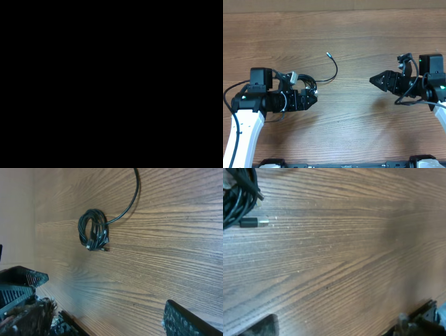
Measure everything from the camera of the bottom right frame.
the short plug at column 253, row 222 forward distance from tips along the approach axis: 12.6 cm
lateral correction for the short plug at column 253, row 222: left
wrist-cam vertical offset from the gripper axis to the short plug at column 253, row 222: 2.9 cm up
